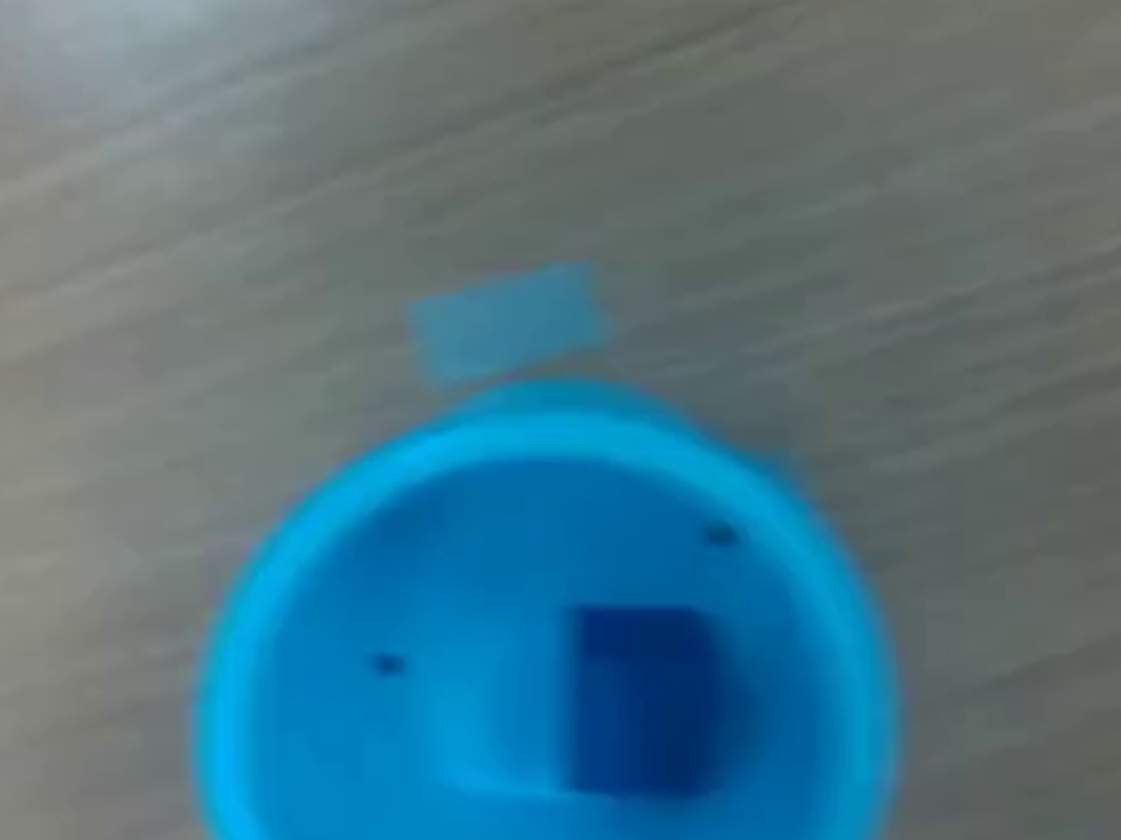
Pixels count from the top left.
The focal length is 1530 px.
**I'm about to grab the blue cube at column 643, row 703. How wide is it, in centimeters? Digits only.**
2.7

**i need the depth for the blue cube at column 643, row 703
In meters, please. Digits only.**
0.268

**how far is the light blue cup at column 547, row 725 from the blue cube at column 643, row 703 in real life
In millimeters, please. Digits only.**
32

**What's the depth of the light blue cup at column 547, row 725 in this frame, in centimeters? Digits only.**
29.3

